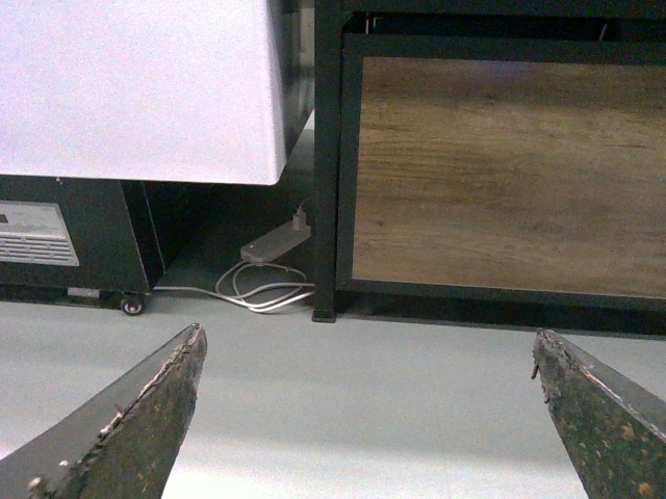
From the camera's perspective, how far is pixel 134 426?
0.230 feet

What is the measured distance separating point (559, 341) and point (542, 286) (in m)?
0.74

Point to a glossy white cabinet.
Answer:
[136, 94]

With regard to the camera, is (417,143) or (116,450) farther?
(417,143)

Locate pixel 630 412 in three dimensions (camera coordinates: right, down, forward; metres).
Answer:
(0.052, 0.028, 0.072)

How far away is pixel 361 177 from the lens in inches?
26.12

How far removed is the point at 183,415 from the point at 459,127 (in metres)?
0.61

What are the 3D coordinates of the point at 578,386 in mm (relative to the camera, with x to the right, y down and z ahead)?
(50, 27, 84)

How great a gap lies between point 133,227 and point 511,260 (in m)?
0.69

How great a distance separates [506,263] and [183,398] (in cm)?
72.6

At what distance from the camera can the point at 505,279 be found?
2.455ft

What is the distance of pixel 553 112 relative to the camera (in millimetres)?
590

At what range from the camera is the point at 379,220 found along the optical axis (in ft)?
2.32

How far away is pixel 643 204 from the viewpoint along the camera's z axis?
0.65 metres

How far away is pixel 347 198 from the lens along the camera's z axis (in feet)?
2.24

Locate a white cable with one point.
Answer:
(261, 286)

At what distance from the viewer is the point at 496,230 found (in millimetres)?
697

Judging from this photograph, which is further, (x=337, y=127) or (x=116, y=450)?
(x=337, y=127)

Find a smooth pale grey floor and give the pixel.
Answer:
[343,395]
